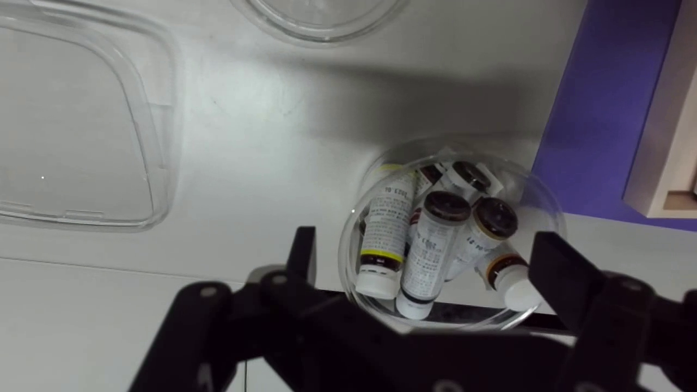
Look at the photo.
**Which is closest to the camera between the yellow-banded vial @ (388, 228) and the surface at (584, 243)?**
The yellow-banded vial @ (388, 228), I think.

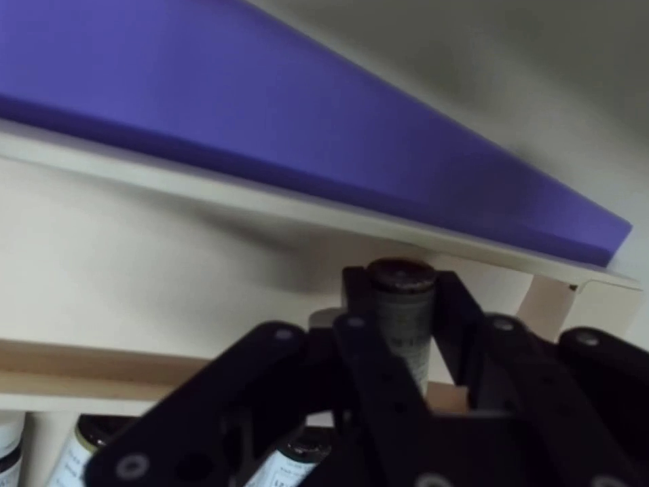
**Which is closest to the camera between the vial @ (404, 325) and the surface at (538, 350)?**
The surface at (538, 350), I think.

